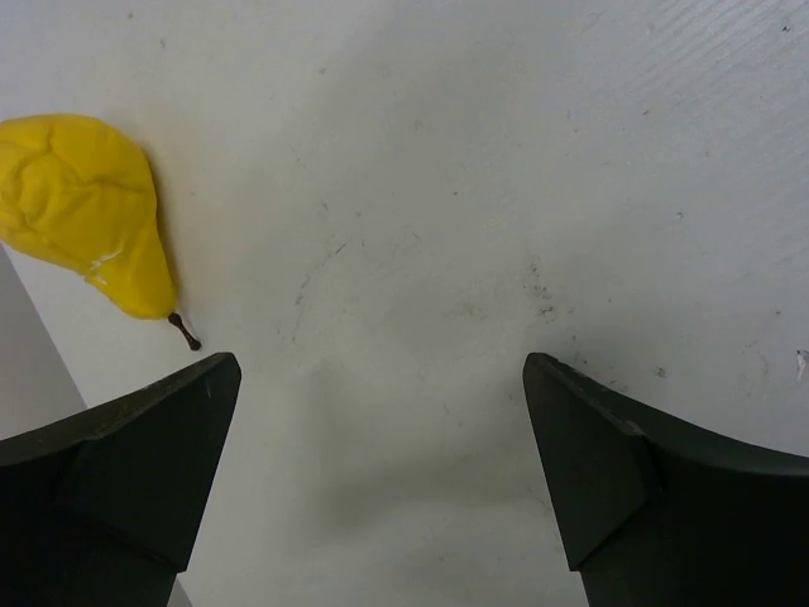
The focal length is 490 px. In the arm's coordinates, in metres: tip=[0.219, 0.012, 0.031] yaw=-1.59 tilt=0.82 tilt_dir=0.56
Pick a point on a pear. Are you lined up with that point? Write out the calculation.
Pear: pixel (86, 200)
Spot straight below the gripper: (418, 344)
Offset right in the image ≈ -0.125 m
Offset up in the image ≈ 0.050 m
Image right, in the arm's axes = (cos(yaw), sin(yaw)) = (cos(-1.59), sin(-1.59)) = (-0.019, -1.000)
Image up, in the arm's axes = (-sin(yaw), cos(yaw)) = (1.000, -0.019)
Move = offset right * image right + offset up * image up = -0.125 * (-0.019, -1.000) + 0.050 * (1.000, -0.019) = (0.052, 0.124) m
New position = tip + move = (0.219, 0.012) + (0.052, 0.124) = (0.271, 0.136) m
Distance to move = sqrt(0.052^2 + 0.124^2) = 0.134 m
Lined up (within 0.02 m)? 0.134 >= 0.02, so no
